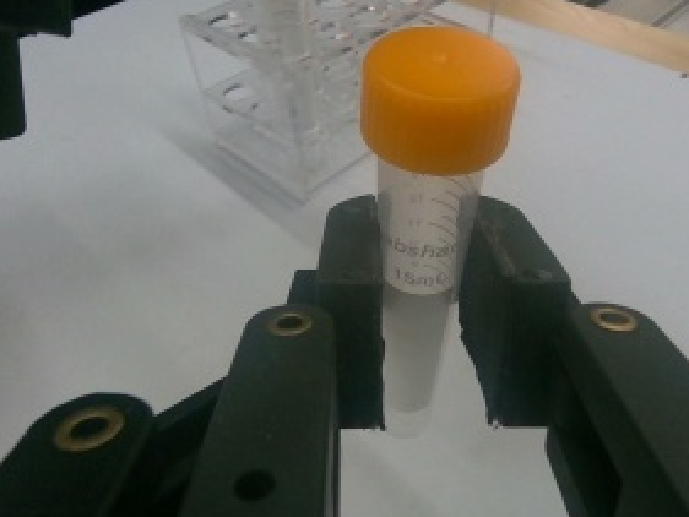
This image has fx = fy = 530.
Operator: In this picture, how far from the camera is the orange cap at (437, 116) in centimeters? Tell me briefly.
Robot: The camera is separated from the orange cap at (437, 116) by 5.6cm.
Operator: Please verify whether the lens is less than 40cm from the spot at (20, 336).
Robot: Yes.
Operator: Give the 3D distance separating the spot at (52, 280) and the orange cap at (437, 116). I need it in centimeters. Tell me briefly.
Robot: As the crow flies, the spot at (52, 280) to the orange cap at (437, 116) is 23.9cm.
